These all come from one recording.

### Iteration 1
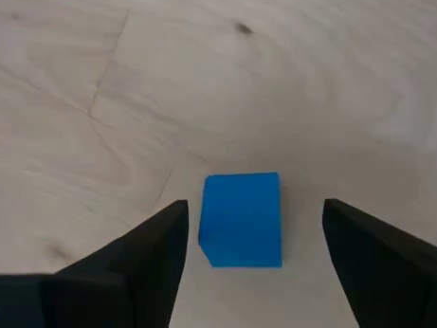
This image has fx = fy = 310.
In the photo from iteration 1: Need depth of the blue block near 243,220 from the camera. About 4.4 inches

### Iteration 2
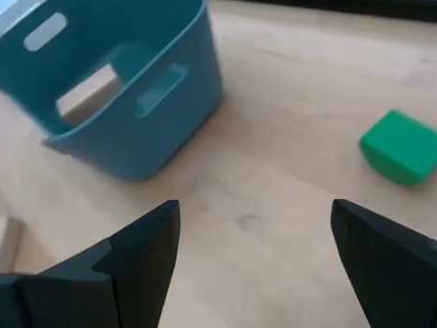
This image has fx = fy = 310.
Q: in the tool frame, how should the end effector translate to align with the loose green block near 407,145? 3.4 inches right and 0.2 inches up
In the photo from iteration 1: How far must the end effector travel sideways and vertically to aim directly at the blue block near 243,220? 0.1 inches left and 0.2 inches down
